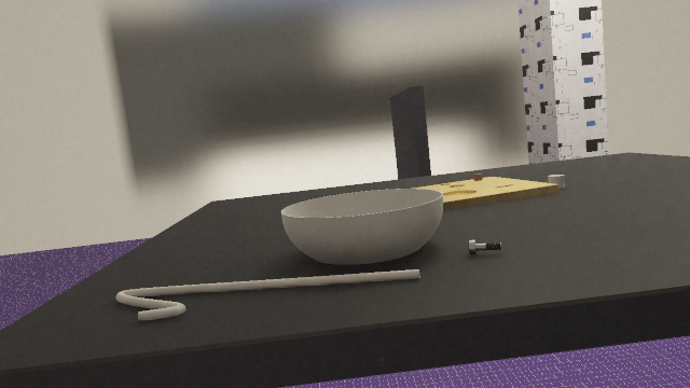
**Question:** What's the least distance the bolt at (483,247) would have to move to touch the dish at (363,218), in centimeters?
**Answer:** 3.1

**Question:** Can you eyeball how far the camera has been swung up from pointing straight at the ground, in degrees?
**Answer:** 83

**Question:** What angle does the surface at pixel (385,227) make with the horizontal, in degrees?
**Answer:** 80

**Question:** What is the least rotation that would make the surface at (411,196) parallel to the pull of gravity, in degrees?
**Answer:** 5

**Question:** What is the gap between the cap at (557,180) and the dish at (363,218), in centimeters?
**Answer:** 26.8

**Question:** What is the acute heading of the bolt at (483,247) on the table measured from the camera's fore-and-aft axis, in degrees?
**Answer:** 69

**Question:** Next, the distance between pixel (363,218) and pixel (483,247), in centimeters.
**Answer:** 9.7

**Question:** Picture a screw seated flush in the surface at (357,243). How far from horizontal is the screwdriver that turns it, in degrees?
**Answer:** 24

